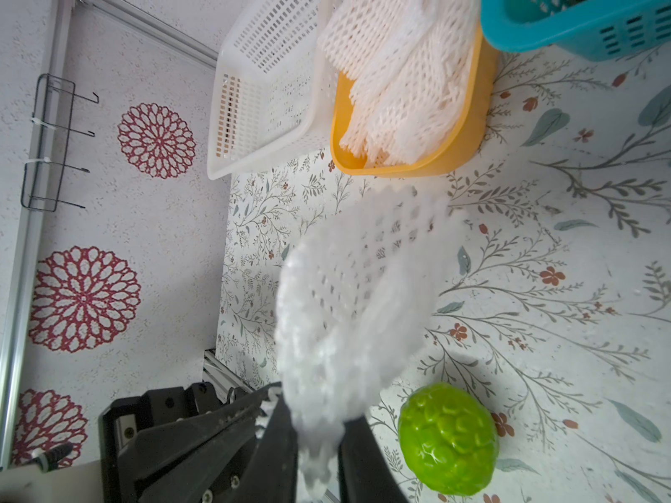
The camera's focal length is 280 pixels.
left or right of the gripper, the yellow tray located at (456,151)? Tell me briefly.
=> Confirmed: right.
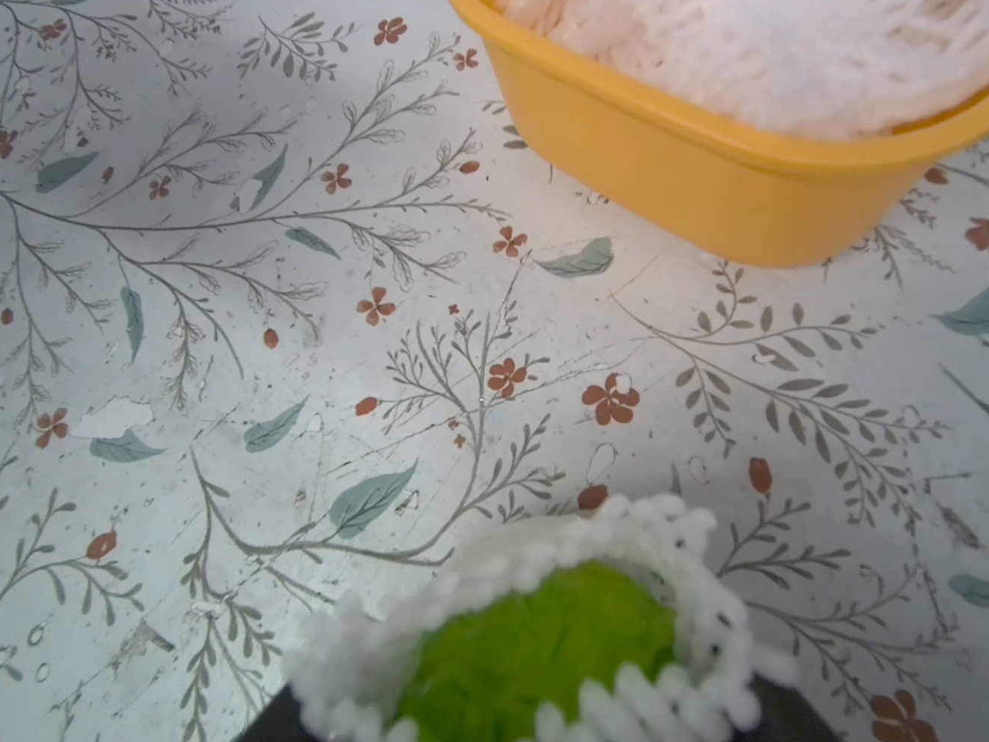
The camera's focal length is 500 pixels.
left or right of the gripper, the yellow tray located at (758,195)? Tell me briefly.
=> Confirmed: right.
